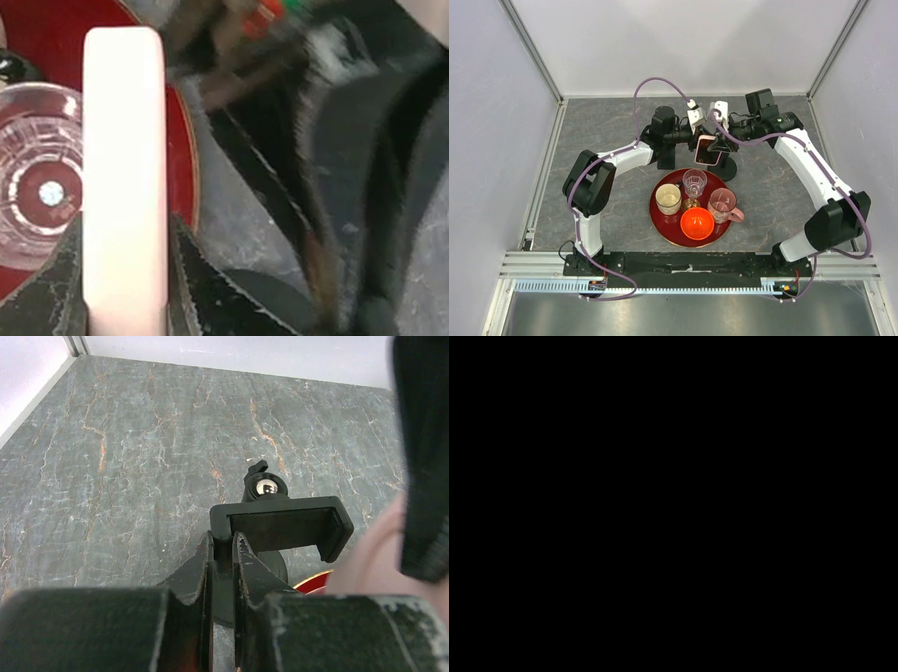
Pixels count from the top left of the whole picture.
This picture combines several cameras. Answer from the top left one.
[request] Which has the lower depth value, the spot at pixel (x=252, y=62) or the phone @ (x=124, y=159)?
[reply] phone @ (x=124, y=159)
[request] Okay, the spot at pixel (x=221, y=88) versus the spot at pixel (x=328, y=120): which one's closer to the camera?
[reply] spot at pixel (x=328, y=120)
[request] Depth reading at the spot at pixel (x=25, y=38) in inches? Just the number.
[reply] 15.3
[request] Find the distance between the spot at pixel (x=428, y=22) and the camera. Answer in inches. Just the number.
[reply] 3.3
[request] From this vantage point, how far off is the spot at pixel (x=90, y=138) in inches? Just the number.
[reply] 3.7
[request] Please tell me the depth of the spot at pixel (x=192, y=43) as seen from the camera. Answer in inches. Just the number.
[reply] 6.8
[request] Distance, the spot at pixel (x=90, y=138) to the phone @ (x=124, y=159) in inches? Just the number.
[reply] 0.2
